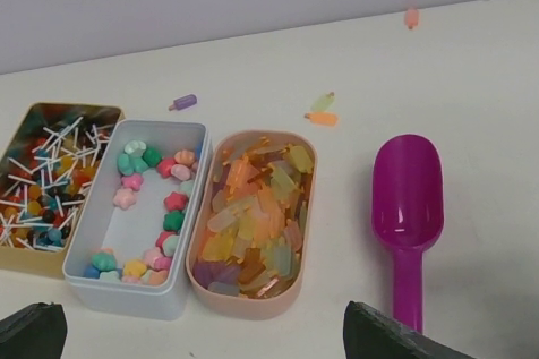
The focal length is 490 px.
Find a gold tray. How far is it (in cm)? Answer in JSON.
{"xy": [41, 174], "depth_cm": 53.9}
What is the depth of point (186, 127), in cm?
49.9
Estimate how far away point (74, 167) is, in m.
0.542
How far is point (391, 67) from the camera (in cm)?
57.9
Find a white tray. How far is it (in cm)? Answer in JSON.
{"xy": [144, 203], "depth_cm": 52.0}
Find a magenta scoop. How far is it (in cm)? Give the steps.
Position in the image: (407, 219)
Opposite edges: (373, 231), (440, 234)
Apparent span = √((440 - 373)² + (234 - 231)²) = 67 px
Real span ≈ 5.4 cm
Depth = focal length · real span / apparent span = 490 · 5.4 / 67 = 39.5 cm
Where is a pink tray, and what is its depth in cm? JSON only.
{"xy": [251, 214], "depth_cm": 48.3}
